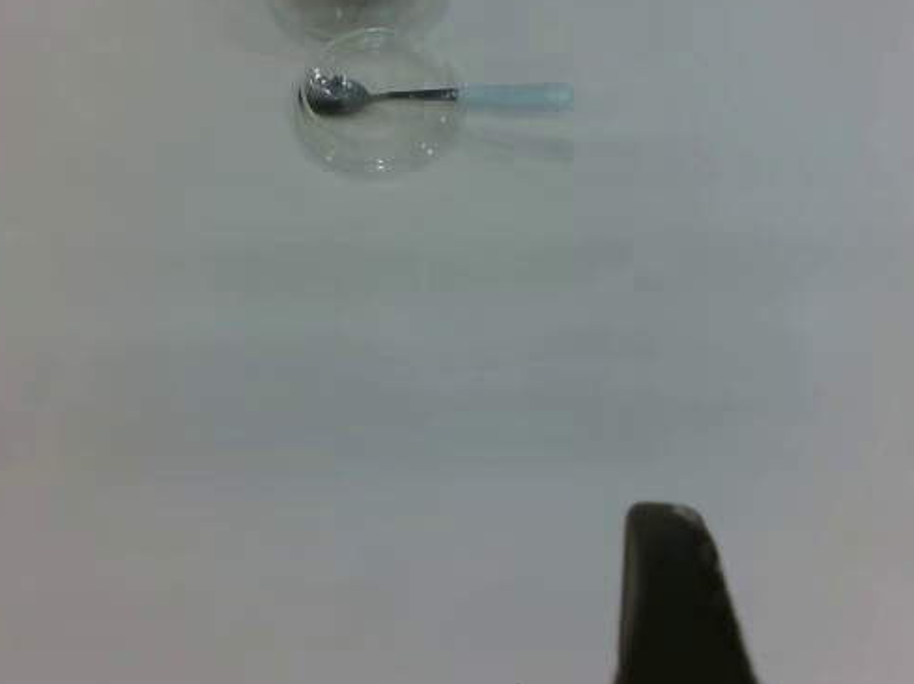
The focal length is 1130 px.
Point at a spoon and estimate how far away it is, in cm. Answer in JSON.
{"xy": [331, 94], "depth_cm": 59.3}
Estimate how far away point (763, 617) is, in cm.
45.3
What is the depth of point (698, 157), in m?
0.566
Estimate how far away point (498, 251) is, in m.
0.544
